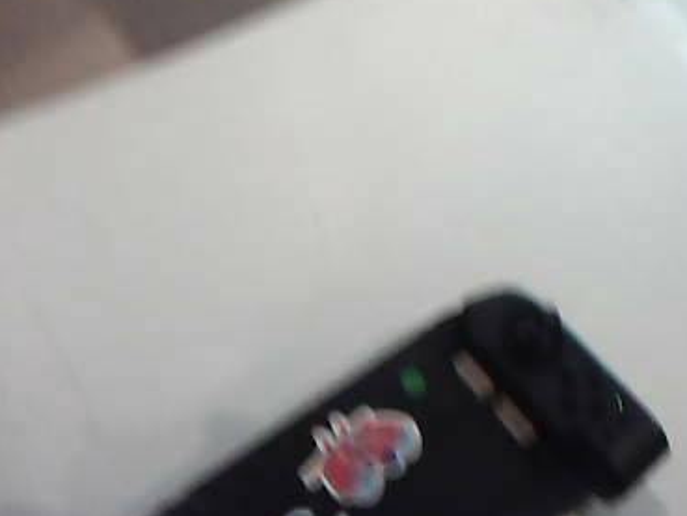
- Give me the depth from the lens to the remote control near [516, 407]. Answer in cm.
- 37.0cm
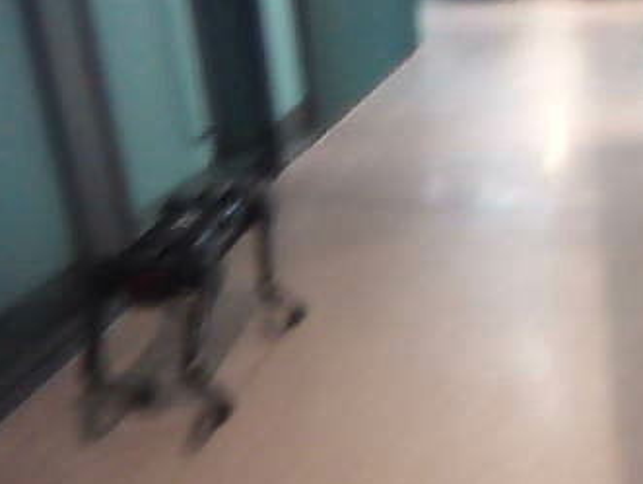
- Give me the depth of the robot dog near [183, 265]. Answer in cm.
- 234.8cm
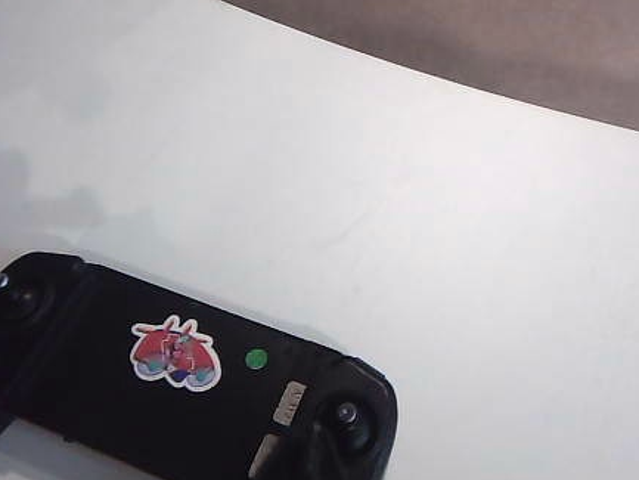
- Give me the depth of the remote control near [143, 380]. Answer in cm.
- 33.2cm
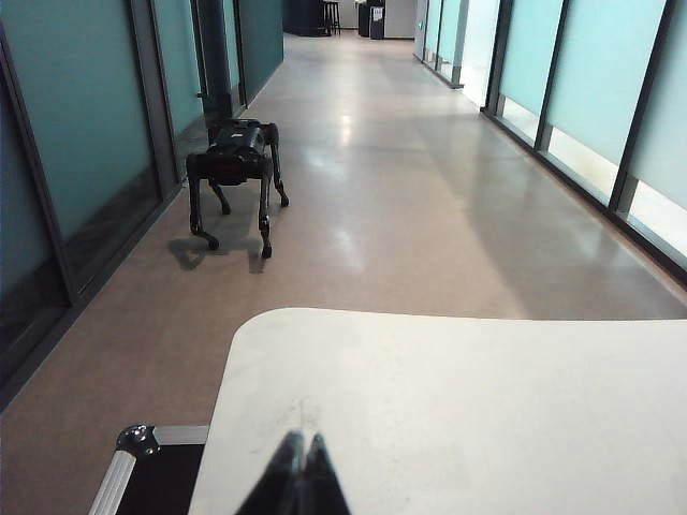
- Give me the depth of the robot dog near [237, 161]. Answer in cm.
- 213.0cm
